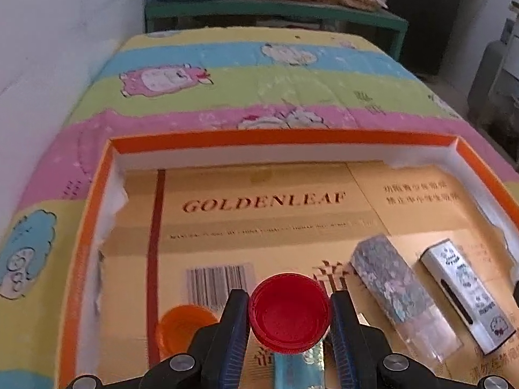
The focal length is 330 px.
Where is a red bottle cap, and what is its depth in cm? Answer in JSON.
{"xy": [291, 312], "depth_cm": 11.7}
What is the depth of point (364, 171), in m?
0.268
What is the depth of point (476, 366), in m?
0.155
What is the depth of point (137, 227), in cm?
19.1
